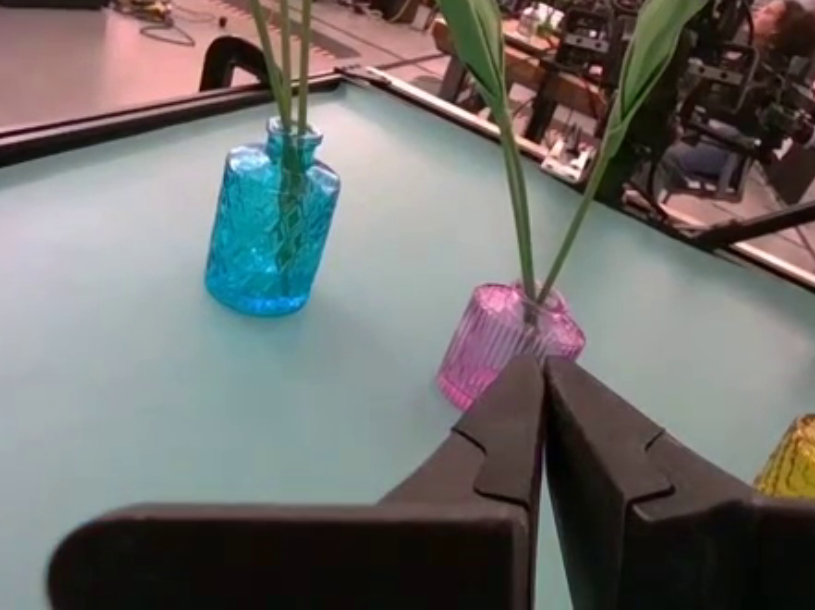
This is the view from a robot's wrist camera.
Q1. Work out how far the pink vase at (494, 339) is from the camera's viewpoint. Reply in plain English.
A1. The depth is 0.331 m.

Q2. Looking at the blue vase at (279, 187), how wide is it? Reply in plain English.
A2. That'd be about 0.061 m.

Q3. How big is the blue vase at (279, 187) along its longest side? Reply in plain English.
A3. It's 0.111 m long.

Q4. How far into the scene is the blue vase at (279, 187), counting from the camera? Reply in plain English.
A4. Around 0.331 m.

